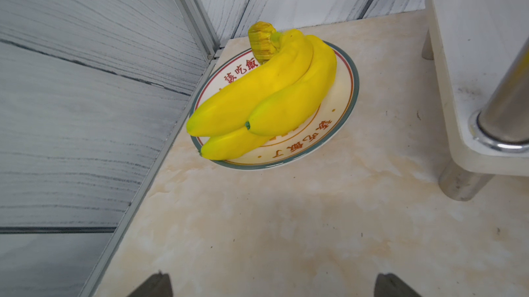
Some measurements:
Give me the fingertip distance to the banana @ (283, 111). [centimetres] From the end effector fingertips to the banana @ (283, 111) it is 12.5 centimeters.
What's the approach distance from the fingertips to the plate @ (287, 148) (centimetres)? Measured along the approach axis, the fingertips are short of the plate by 13.5 centimeters.
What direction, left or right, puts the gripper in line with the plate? To reach the plate, the hand has to go right.
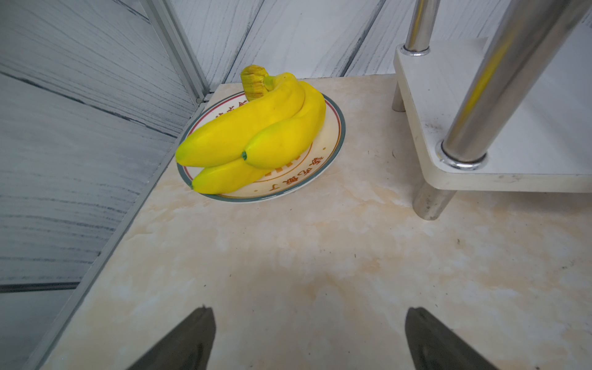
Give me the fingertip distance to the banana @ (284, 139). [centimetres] From the end effector fingertips to the banana @ (284, 139) it is 13.2 centimeters.
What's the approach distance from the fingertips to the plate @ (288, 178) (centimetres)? Measured along the approach axis, the fingertips are short of the plate by 14.0 centimeters.
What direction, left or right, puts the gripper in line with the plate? To reach the plate, the hand has to go left.
